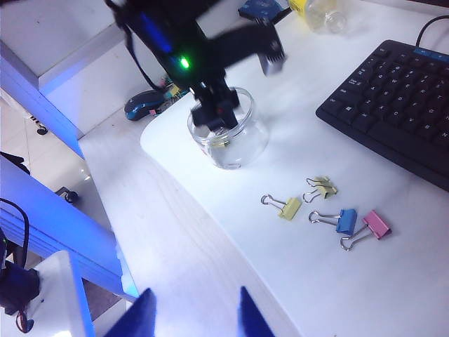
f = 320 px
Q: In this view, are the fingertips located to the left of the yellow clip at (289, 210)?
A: yes
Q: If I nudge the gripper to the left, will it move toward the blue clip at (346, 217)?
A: no
